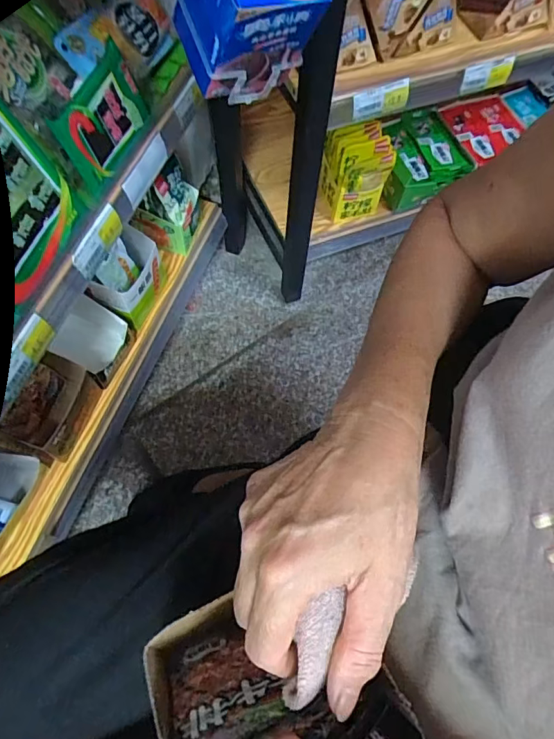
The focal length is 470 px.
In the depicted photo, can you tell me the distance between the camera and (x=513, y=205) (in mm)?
275

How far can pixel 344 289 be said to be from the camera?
92.9 centimetres

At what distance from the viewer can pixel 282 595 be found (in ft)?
0.657

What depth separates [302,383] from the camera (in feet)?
2.759

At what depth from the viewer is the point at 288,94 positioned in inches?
24.28

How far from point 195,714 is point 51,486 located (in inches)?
18.78

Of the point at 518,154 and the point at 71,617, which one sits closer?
the point at 518,154

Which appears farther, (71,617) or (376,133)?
(376,133)

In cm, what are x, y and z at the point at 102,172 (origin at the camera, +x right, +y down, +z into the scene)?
(-17.9, -20.2, 48.4)

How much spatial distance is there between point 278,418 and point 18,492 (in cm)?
40.3

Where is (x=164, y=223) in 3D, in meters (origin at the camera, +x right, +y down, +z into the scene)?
(-0.182, -0.236, 0.760)

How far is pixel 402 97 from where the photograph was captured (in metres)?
0.608

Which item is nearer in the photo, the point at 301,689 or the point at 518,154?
the point at 301,689

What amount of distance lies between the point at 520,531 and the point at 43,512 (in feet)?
1.971

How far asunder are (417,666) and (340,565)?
0.378 feet

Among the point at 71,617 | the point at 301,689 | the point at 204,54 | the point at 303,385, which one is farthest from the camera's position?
the point at 303,385

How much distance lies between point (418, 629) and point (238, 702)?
0.107m

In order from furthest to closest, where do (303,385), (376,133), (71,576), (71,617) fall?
(303,385) → (376,133) → (71,576) → (71,617)

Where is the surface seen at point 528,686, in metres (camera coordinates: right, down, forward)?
(0.109, 0.138, 0.205)

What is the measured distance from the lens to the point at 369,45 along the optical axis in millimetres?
584

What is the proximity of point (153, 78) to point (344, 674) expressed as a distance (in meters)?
0.625

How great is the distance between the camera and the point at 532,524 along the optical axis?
0.744 feet

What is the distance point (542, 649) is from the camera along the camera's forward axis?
8.12 inches
